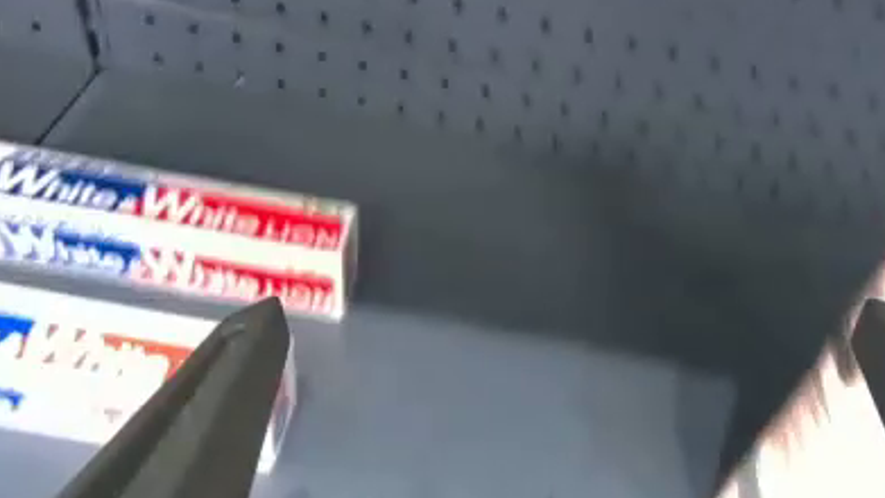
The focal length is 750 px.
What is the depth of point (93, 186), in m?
0.345
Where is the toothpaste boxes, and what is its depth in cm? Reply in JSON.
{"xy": [114, 220], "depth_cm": 33.9}
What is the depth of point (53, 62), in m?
0.473
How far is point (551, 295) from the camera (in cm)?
40.8
